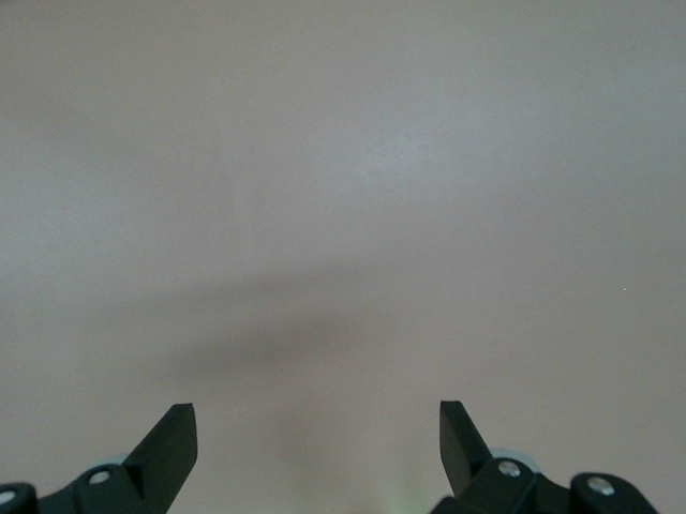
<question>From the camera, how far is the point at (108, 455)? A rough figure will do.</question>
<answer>69 cm</answer>
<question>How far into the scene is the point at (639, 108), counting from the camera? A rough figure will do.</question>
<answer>59 cm</answer>
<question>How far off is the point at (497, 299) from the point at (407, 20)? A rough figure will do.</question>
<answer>43 cm</answer>
